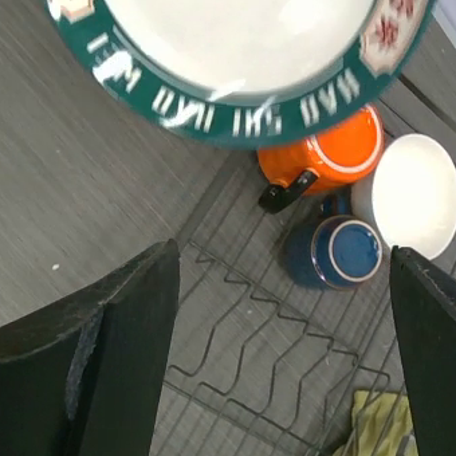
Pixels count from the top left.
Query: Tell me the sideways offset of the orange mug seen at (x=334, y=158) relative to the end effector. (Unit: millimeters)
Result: Should be 35 millimeters right.
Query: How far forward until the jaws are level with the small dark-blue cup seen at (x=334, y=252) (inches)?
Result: Around 5.9 inches to go.
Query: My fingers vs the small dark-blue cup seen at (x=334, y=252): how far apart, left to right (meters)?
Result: About 0.035 meters right, I think.
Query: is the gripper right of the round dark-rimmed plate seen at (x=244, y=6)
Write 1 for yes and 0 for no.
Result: 1
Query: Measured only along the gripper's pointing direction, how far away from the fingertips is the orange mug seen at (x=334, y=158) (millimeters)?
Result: The orange mug seen at (x=334, y=158) is 211 millimeters ahead.
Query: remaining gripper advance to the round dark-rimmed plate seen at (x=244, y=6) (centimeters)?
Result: Estimated 16.0 centimeters.
